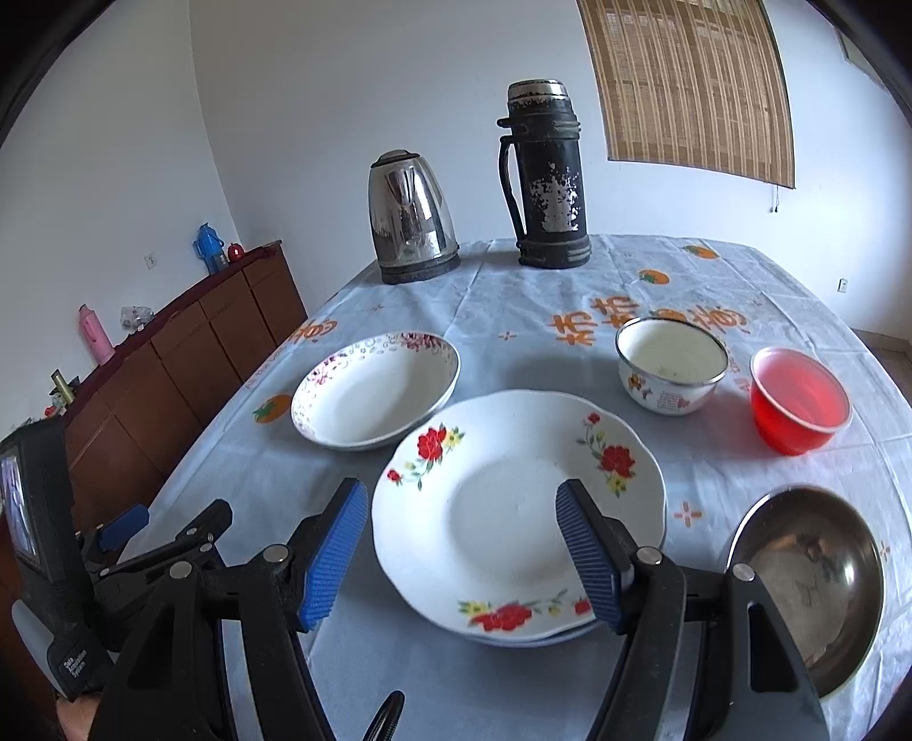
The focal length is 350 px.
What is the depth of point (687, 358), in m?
0.28
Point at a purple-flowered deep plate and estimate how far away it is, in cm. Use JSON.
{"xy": [377, 387], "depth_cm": 37.0}
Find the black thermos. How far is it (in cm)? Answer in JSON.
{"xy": [548, 176], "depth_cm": 46.2}
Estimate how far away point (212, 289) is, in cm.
162.8
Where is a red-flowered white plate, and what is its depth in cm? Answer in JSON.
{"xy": [502, 502], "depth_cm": 22.8}
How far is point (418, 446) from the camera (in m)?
0.24
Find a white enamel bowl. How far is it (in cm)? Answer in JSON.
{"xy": [673, 365], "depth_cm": 30.0}
